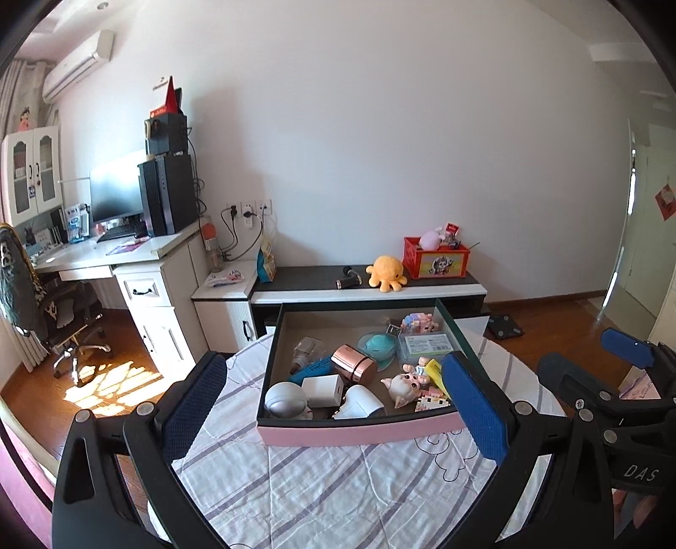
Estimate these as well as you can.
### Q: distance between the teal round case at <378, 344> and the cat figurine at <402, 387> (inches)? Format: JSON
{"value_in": 3.6}

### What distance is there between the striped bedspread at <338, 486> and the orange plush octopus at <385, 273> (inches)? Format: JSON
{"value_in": 41.4}

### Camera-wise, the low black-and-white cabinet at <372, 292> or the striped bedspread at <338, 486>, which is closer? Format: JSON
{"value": "striped bedspread"}

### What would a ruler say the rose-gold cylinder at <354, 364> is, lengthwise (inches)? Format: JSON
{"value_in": 2.6}

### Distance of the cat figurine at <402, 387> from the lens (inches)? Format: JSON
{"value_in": 11.5}

